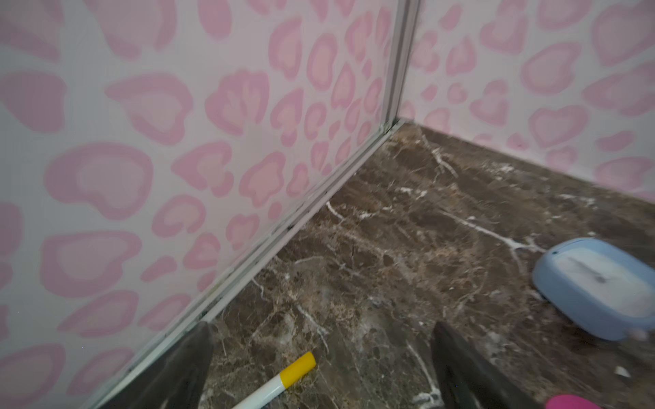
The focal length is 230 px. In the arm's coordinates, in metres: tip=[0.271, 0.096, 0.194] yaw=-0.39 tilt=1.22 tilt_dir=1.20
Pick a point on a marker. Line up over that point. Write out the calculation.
Marker: pixel (303, 365)
Where the gripper would land: (323, 393)
Gap right in the picture ≈ -0.019 m
Gap up in the picture ≈ 0.020 m
Picture right, in the arm's axes = (cos(yaw), sin(yaw)) = (cos(-0.39), sin(-0.39)) = (0.925, -0.380)
Picture up, in the arm's axes = (-sin(yaw), cos(yaw)) = (0.380, 0.925)
Move = gap right * picture right + gap up * picture up = -0.019 * (0.925, -0.380) + 0.020 * (0.380, 0.925) = (-0.010, 0.026) m
New position = tip + move = (0.271, 0.096) + (-0.010, 0.026) = (0.261, 0.122) m
Length of the move = sqrt((-0.010)^2 + 0.026^2) = 0.028 m
Lined up already (within 0.02 m)? 0.028 >= 0.02, so no
